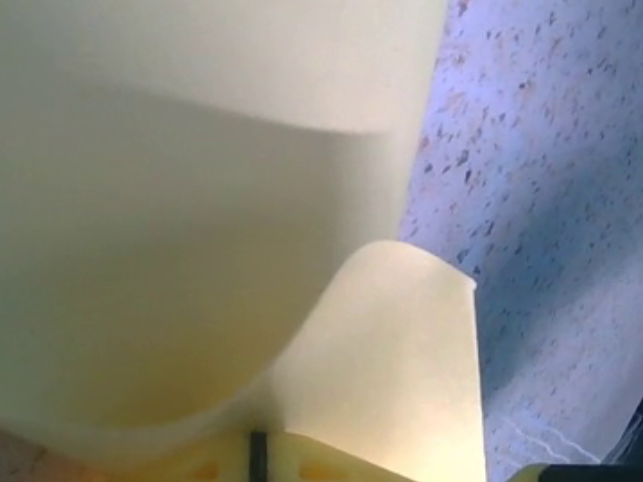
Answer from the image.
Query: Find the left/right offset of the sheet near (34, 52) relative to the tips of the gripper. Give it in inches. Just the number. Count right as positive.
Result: -0.7
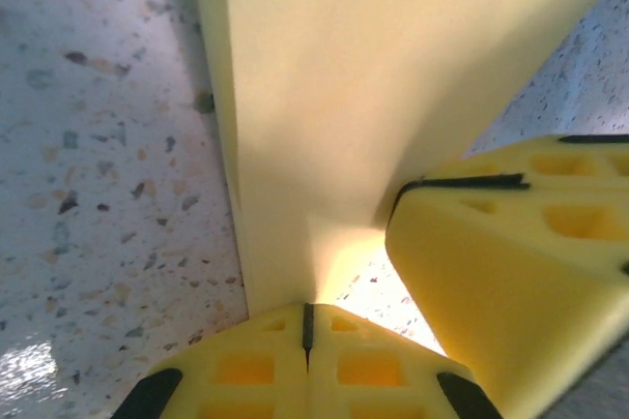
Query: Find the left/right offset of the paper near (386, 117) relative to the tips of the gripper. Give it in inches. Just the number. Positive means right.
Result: +0.5
